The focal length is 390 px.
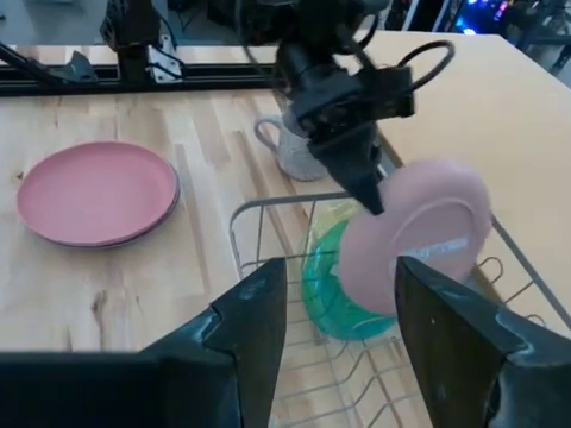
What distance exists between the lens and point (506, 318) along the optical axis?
2.67 inches

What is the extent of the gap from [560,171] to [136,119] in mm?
868

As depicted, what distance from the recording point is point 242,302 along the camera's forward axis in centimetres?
7.8

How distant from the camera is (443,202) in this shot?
355 mm

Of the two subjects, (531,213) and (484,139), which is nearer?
(531,213)

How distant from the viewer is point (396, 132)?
31.65 inches

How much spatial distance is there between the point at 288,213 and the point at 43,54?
1.982 ft

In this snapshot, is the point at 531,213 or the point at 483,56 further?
the point at 483,56

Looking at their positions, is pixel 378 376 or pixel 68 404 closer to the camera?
pixel 68 404

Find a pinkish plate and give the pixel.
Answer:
(419, 249)

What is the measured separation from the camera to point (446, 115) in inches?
34.59

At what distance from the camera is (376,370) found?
46.2 cm

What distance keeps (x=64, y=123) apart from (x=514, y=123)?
3.145ft

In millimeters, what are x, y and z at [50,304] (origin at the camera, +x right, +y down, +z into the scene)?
(-273, 106, 464)

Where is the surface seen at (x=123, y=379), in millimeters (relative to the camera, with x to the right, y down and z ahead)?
(-15, 15, 37)

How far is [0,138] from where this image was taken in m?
0.631

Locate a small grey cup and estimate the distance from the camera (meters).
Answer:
(296, 150), 0.615 meters

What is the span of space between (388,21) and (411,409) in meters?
3.076

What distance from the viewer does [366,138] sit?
35.0 centimetres
